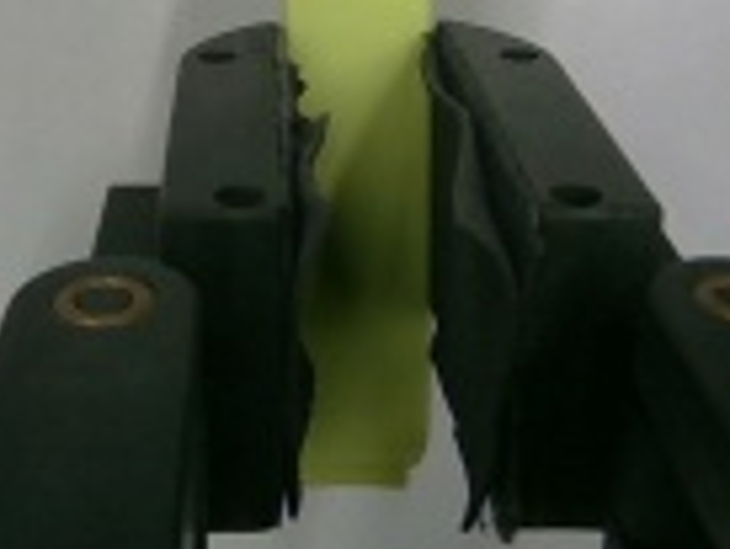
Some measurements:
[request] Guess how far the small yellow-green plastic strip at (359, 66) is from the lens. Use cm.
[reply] The small yellow-green plastic strip at (359, 66) appears at a camera distance of 9.5 centimeters.
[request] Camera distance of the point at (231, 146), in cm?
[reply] From the viewpoint of this photo, the point at (231, 146) is 8.5 centimeters away.
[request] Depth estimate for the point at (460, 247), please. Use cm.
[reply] The point at (460, 247) is at a depth of 9.1 centimeters.
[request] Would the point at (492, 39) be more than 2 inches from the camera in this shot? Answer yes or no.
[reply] Yes.
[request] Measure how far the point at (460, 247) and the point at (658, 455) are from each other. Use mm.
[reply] The real-world distance between the point at (460, 247) and the point at (658, 455) is approximately 21 millimeters.
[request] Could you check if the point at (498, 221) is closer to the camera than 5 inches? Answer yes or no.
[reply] Yes.
